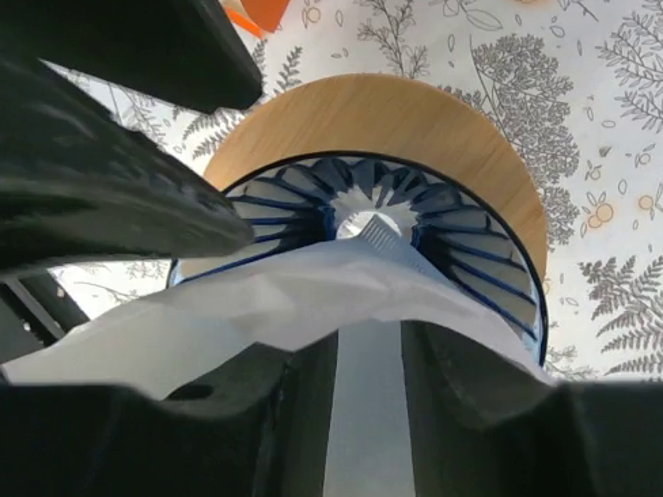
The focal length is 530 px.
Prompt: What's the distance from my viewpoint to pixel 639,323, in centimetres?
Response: 32.6cm from the camera.

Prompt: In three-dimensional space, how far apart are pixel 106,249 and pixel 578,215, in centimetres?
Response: Around 29.2cm, point to point.

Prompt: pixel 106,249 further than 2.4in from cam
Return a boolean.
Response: True

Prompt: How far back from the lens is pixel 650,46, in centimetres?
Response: Depth: 26.8cm.

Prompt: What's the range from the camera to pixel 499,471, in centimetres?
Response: Its depth is about 5.0cm.

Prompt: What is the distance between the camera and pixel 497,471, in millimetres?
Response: Around 51mm.

